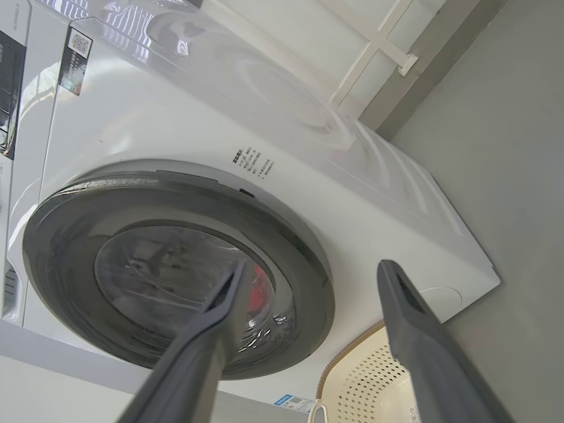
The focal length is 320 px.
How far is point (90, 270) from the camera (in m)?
0.501
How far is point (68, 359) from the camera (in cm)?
168.6
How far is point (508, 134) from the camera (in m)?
0.711
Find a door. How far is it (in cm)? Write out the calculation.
Pixel: (65, 244)
Edge pixels: (23, 249), (332, 296)
Size in pixels = √((332 - 23)² + (296 - 249)²) = 313 px
Physical size ≈ 44.6 cm
Distance = focal length · physical size / size in pixels = 320 · 44.6 / 313 = 45.6 cm
